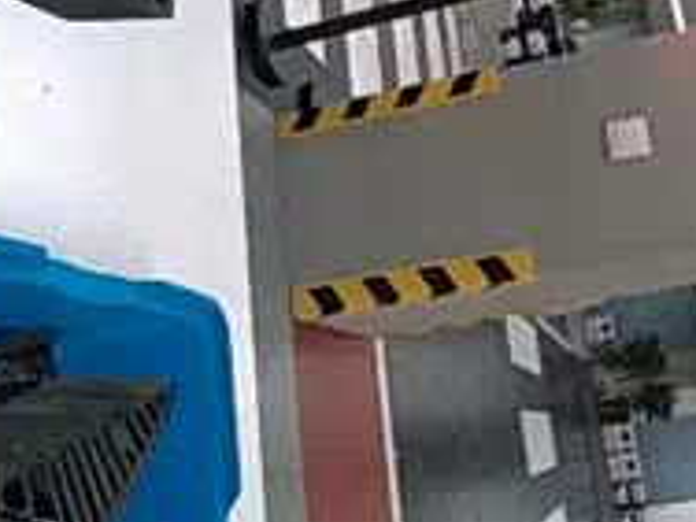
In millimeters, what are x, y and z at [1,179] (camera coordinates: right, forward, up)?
(-189, 467, 46)

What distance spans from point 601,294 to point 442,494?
66.89 inches

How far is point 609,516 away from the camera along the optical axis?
10.455 m

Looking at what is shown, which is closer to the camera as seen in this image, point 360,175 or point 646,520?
point 360,175

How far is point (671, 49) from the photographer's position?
2403 mm

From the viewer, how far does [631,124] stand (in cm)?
240.2

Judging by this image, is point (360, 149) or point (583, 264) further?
point (360, 149)

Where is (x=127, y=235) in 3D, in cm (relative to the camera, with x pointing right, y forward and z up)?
(-14.8, 57.1, 1.9)

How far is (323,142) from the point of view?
2.783m

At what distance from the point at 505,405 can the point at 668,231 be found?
13.582 ft

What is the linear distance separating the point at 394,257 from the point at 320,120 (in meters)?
0.578

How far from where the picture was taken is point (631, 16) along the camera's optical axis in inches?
308.52

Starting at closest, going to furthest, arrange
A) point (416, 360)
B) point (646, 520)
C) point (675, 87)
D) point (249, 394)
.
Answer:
point (249, 394) < point (675, 87) < point (416, 360) < point (646, 520)

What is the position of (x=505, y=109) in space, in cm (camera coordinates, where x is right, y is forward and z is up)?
(51.8, 256.8, 49.9)

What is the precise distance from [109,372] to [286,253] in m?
2.237

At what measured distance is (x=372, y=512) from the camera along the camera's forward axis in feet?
10.706

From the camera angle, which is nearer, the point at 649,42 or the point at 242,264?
the point at 242,264

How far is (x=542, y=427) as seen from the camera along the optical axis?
7.787 metres

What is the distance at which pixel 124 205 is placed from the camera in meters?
0.570

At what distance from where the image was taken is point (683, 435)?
10.089 metres

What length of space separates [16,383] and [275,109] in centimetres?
259.9

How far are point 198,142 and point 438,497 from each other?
3690 mm

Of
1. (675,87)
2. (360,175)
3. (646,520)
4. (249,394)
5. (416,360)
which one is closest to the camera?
(249,394)
